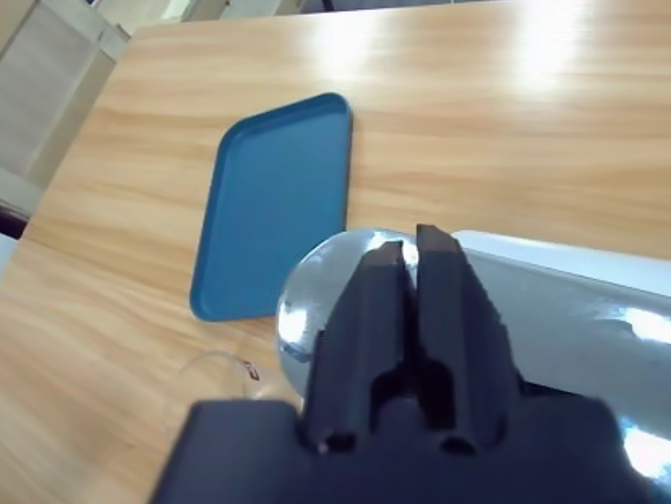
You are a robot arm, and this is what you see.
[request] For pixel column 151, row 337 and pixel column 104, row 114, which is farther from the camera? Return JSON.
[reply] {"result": "pixel column 104, row 114"}
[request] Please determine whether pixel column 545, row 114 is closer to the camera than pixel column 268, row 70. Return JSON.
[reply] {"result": true}
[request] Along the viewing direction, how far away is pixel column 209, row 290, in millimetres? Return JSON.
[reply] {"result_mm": 499}
